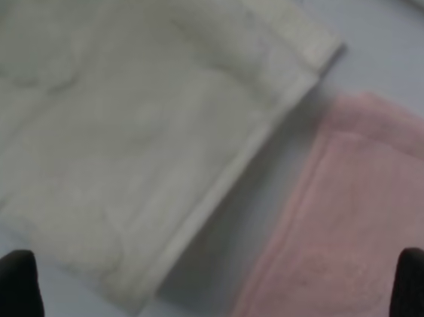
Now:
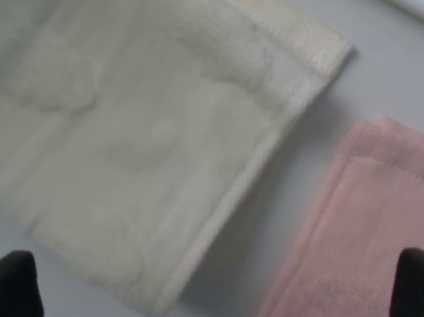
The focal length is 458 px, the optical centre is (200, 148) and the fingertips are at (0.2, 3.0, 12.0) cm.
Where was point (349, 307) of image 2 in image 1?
[334, 284]
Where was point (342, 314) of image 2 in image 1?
[328, 291]
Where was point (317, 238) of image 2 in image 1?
[301, 215]
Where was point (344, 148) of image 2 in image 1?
[327, 124]
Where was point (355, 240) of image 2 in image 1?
[339, 216]
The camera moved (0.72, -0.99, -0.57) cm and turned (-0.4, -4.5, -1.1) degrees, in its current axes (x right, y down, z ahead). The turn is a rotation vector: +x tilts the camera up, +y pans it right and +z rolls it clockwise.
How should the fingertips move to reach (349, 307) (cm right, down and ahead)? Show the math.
Match in image 1: (334, 284)
Lens distortion: small
Corrected for the turn = (334, 284) rotated by (0.4, 4.5, 1.1) degrees = (371, 287)
Parallax in x = 371 - 349 = 22 px
Pixels from centre = 371 - 200 = 171 px
Depth = (focal length * move right - pixels from centre * move ahead) / parallax = (458 * 0.72 - 171 * (-0.57)) / 22 = (329.76 - (-97.47)) / 22 = 427.23 / 22 = 19.4 cm
Right of the camera ≈ 6.2 cm
Down from the camera ≈ 6.7 cm
Offset = (right, down, depth) - fingertips = (6.2, 6.7, 19.4) - (0.2, 3.0, 12.0) = (6.0, 3.7, 7.4) cm
Would the fingertips close on that exact spot? no
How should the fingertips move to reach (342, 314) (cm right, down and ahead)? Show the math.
Match in image 1: (328, 291)
Lens distortion: small
Corrected for the turn = (328, 291) rotated by (0.4, 4.5, 1.1) degrees = (365, 294)
Parallax in x = 365 - 342 = 23 px
Pixels from centre = 365 - 200 = 165 px
Depth = (focal length * move right - pixels from centre * move ahead) / parallax = (458 * 0.72 - 165 * (-0.57)) / 23 = (329.76 - (-94.05)) / 23 = 423.81 / 23 = 18.4 cm
Right of the camera = (x - centre x) * depth / focal length = (342 - 200) * 18.4 / 458 = 5.7 cm
Down from the camera = (y - centre y) * depth / focal length = (314 - 148) * 18.4 / 458 = 6.7 cm
Offset = (right, down, depth) - fingertips = (5.7, 6.7, 18.4) - (0.2, 3.0, 12.0) = (5.5, 3.7, 6.4) cm
Would the fingertips close on that exact spot? no
